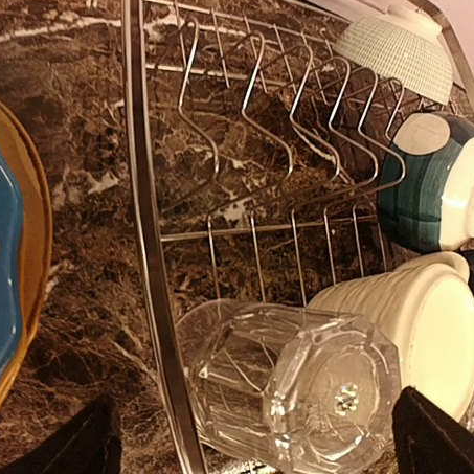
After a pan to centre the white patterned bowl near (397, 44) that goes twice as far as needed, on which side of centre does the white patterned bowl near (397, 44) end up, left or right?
left
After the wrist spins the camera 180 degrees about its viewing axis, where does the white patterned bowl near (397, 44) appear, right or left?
left
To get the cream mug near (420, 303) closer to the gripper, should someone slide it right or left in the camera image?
left
